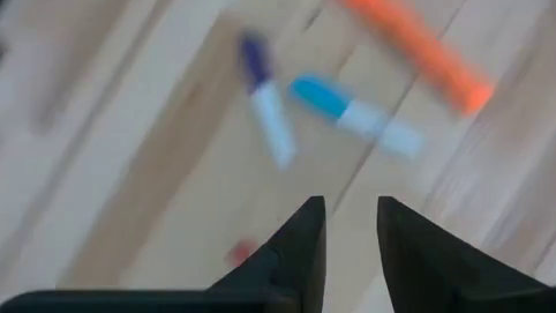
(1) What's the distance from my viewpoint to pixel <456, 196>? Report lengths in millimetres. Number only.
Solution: 222
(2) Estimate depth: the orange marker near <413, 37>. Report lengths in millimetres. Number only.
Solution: 214
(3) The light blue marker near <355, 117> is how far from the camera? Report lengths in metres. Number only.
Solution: 0.227
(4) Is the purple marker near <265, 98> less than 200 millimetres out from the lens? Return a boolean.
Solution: false
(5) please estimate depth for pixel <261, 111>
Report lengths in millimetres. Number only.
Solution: 239
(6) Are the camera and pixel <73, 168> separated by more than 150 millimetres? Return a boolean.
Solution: true
